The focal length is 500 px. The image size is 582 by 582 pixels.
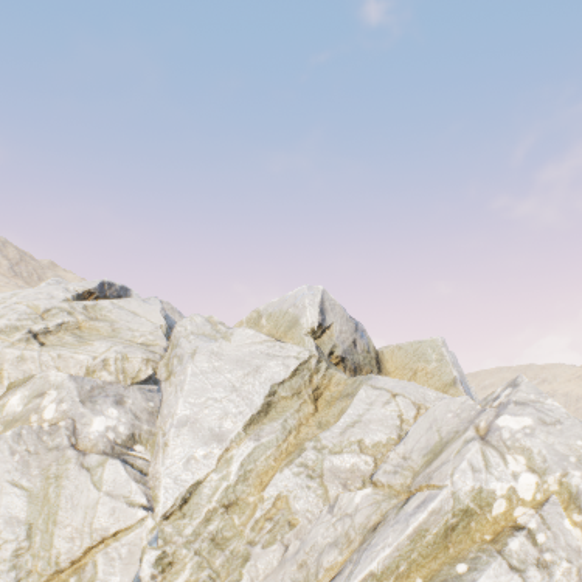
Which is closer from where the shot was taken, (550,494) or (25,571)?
(550,494)

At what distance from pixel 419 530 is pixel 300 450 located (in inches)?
245

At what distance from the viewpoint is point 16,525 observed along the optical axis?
14033 millimetres

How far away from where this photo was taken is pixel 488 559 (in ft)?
25.5

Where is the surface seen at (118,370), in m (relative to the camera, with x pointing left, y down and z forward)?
(6.88, 3.31, 20.12)

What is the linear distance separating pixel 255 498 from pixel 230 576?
2.29 metres

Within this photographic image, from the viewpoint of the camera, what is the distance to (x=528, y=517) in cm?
838

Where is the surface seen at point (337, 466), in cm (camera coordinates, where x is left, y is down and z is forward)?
(-139, 523, 1407)

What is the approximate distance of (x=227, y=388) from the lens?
16385mm

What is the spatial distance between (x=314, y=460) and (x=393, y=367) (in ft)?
29.3

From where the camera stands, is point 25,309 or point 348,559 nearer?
point 348,559

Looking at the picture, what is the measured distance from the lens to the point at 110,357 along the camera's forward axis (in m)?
20.3

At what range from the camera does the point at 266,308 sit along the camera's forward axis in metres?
21.2

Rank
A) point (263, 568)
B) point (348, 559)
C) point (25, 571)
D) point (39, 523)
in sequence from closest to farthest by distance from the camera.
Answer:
1. point (348, 559)
2. point (263, 568)
3. point (25, 571)
4. point (39, 523)

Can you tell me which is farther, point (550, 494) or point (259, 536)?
point (259, 536)

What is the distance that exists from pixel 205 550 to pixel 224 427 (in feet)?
12.0

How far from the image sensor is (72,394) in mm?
17231

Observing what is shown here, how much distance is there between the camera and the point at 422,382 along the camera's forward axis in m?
21.2

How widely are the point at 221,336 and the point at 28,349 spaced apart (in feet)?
26.0

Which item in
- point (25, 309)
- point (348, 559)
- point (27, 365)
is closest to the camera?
point (348, 559)

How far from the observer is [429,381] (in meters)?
21.1

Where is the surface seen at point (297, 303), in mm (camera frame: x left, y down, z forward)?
(-296, 620, 19965)

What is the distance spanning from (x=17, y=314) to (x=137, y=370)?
6.05 m
